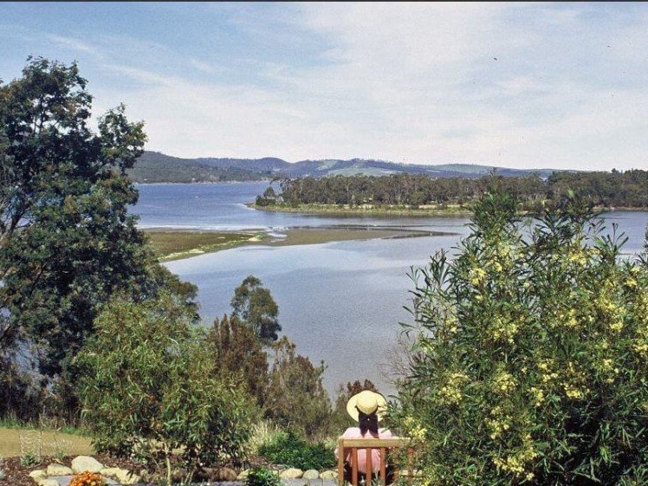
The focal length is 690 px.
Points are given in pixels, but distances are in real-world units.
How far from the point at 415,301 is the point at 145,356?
10.8ft

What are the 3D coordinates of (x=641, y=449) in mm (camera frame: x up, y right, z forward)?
(-1867, 2875, 6182)

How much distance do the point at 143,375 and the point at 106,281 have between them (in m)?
9.75

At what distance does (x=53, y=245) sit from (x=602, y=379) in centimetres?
1322

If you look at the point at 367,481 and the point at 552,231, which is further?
the point at 367,481

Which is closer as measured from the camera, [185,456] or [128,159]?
[185,456]

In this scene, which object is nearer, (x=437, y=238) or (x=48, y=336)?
(x=48, y=336)

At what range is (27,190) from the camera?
57.3ft

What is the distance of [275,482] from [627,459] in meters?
4.18

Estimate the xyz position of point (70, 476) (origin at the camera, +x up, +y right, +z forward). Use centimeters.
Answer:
(-309, -336, 923)

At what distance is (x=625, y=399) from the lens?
5.94 metres

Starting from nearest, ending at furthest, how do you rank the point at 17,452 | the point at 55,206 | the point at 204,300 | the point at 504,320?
1. the point at 504,320
2. the point at 17,452
3. the point at 55,206
4. the point at 204,300

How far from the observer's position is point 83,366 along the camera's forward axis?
16.2 meters

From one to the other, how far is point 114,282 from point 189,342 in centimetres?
952

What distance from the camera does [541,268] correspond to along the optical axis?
680cm

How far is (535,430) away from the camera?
606cm

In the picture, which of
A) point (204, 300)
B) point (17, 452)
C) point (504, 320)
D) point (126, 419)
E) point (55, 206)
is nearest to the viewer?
point (504, 320)

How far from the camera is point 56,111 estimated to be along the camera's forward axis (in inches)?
692

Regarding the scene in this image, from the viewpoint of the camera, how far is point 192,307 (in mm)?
25805

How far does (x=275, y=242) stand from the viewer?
244 ft

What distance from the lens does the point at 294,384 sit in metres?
20.5

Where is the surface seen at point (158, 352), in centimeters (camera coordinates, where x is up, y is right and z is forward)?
(-129, -196, 823)

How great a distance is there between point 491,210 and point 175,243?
214 feet
